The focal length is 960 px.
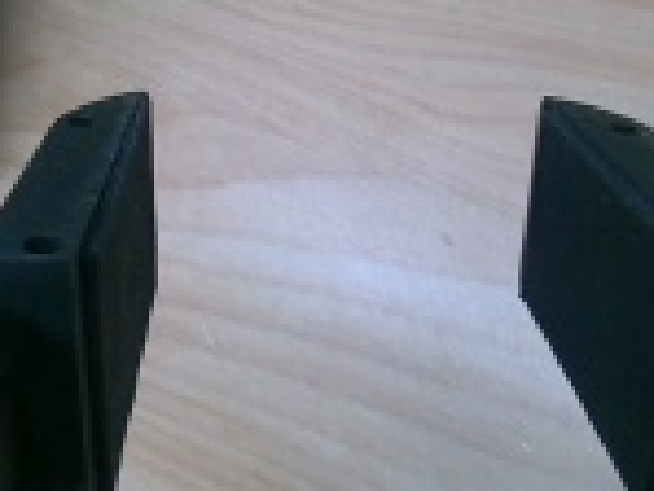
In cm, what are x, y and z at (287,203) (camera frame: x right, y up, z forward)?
(-1.0, 1.0, 22.8)

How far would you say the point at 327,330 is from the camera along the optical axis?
0.691ft

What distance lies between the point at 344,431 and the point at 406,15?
4.48 inches

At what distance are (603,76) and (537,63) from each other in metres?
0.016

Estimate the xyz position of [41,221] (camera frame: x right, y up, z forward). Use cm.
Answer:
(-2.4, 0.2, 8.0)

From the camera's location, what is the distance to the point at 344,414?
201mm

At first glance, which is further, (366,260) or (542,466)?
(366,260)

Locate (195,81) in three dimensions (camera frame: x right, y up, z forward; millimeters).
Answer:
(-36, 45, 253)

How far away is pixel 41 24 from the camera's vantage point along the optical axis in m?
0.276

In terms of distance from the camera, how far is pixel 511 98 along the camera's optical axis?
9.16 inches

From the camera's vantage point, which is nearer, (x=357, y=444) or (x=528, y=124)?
(x=357, y=444)

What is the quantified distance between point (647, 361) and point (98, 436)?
4.7 cm

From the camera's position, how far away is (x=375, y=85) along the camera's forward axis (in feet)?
0.793

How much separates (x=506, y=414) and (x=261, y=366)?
5.2 centimetres

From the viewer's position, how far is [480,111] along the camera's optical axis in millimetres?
232

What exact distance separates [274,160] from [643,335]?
157mm

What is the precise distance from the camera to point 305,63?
24.9 centimetres

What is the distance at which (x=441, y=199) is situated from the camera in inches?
8.74

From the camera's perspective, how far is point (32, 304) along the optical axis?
0.247 feet

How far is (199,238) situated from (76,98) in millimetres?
63
